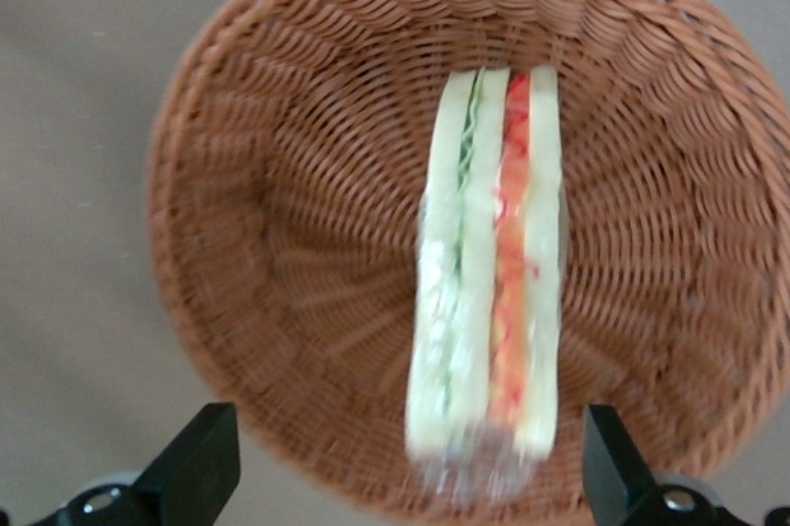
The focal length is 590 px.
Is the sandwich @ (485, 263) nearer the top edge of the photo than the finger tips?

yes

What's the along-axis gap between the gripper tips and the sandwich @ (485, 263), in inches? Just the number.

1.9

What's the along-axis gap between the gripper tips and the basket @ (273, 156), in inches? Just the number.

5.8

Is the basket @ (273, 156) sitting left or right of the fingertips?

left

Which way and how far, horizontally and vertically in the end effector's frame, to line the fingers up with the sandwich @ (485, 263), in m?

right: 0.022 / up: 0.031

